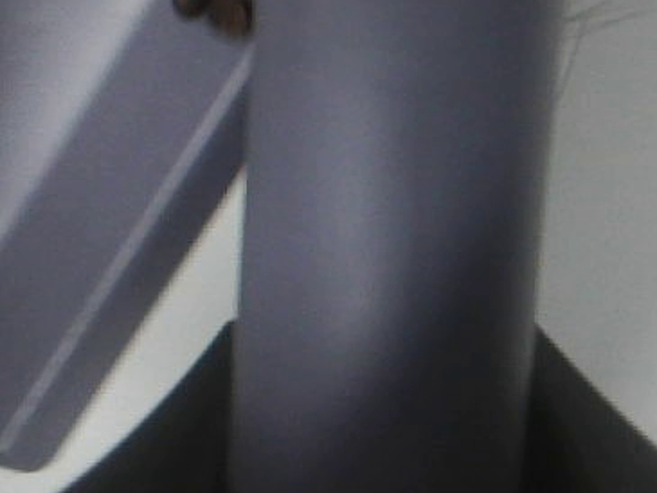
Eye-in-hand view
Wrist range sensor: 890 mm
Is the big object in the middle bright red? No, it's grey.
What's the length of the vector from the point seen at [411, 146] to the spot at pixel [141, 87]? 0.096m
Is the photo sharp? No, the photo looks soft and blurry.
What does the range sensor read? The range sensor reads 890 mm.
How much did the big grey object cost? I can't tell its price from a photo.
